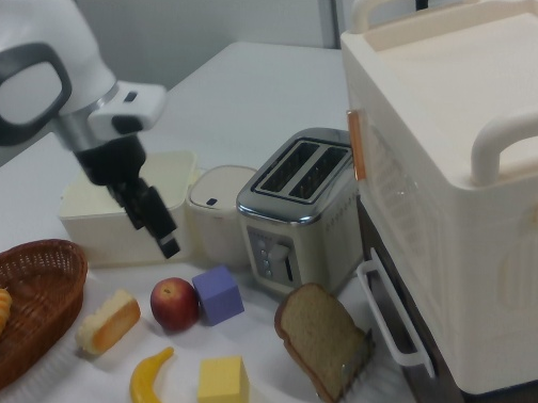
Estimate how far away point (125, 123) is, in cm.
67.5
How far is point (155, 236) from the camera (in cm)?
72.8
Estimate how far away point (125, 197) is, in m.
0.751
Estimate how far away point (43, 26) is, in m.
0.624
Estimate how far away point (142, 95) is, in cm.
68.9
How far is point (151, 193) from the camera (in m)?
0.713
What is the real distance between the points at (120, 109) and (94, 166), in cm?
8.2
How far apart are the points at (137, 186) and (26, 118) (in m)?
0.171
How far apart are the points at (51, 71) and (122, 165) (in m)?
0.144
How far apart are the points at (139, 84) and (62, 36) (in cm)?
10.7
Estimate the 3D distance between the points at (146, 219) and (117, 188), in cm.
7.6
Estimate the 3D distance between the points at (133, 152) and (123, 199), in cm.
6.1
